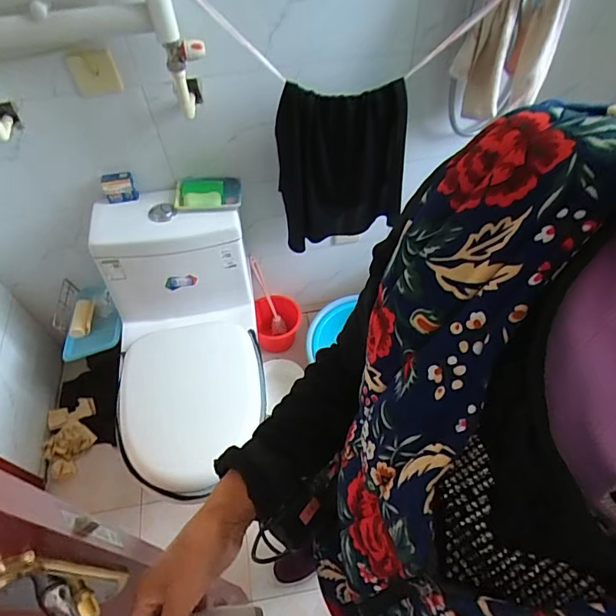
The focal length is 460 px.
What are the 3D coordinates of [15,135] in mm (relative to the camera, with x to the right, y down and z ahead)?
(-644, -380, 1008)

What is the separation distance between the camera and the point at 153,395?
1.057 m

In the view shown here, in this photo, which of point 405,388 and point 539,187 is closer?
point 539,187

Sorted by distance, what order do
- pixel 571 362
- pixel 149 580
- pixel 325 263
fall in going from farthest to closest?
pixel 325 263, pixel 149 580, pixel 571 362

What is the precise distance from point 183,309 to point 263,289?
33.7 centimetres

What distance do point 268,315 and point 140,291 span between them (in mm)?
518

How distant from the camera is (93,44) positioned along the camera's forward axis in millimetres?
876

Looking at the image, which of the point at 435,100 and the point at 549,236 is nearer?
the point at 549,236

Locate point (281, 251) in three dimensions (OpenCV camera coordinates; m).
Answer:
(-0.079, -0.168, 1.365)

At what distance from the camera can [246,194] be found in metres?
1.190

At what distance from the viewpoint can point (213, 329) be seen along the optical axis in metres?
1.160

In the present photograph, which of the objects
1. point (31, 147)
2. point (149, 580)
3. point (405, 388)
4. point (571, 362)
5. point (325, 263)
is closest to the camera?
point (571, 362)

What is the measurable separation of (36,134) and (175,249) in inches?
15.15

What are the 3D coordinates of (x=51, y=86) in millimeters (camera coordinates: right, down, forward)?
(-531, -458, 946)

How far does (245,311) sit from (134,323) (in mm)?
290

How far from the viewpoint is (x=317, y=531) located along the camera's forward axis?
42.4 centimetres

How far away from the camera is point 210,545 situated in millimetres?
379

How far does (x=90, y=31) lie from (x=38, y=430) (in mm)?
1090

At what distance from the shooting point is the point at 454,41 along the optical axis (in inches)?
36.37

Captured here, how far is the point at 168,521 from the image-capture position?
1.261 m

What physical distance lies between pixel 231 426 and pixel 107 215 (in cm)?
57.9

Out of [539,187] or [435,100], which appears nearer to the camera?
[539,187]

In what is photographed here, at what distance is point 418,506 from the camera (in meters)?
0.213
